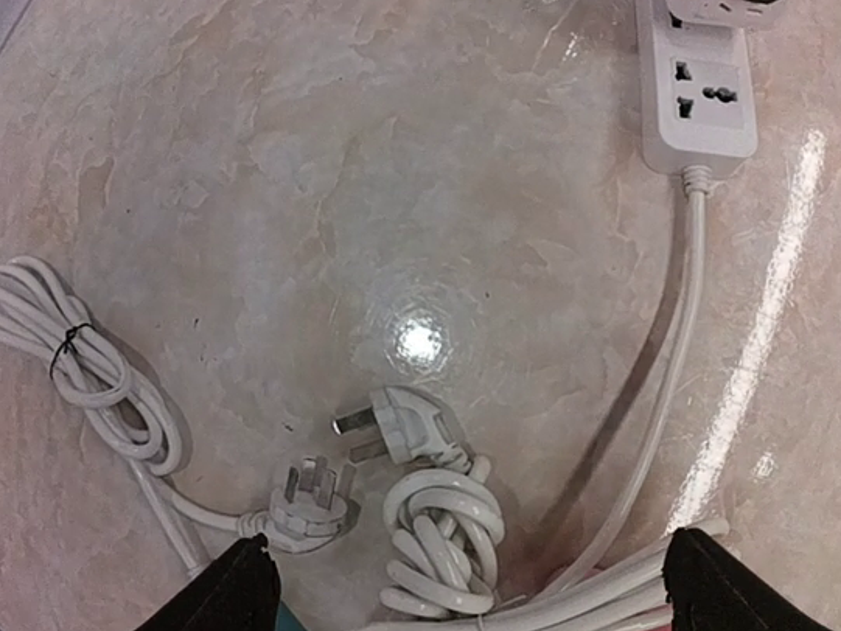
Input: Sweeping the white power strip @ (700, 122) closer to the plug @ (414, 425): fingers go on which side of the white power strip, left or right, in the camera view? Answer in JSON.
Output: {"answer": "right"}
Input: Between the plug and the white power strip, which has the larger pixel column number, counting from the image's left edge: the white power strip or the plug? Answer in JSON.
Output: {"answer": "the white power strip"}
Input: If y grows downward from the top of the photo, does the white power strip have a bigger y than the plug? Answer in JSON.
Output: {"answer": "no"}
